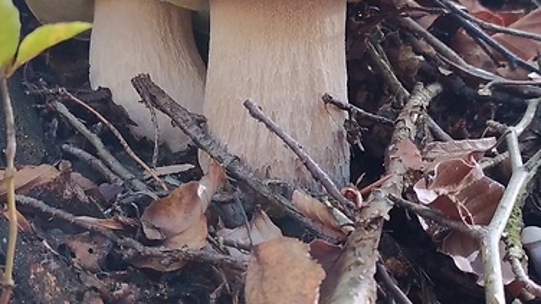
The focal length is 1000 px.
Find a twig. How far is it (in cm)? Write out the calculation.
Location: (133, 245)
Opposite edges: (20, 202), (239, 271)
Apparent span = sqrt((239 - 20)**2 + (271 - 202)**2) = 230 px
Physical span ~ 9.5 cm
Depth = focal length * physical span / apparent span = 1000 * 9.5 / 230 = 41.3 cm
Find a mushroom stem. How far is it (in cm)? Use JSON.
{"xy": [279, 78], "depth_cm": 48.9}
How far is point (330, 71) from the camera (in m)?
0.497
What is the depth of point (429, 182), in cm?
43.7
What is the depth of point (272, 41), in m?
0.488
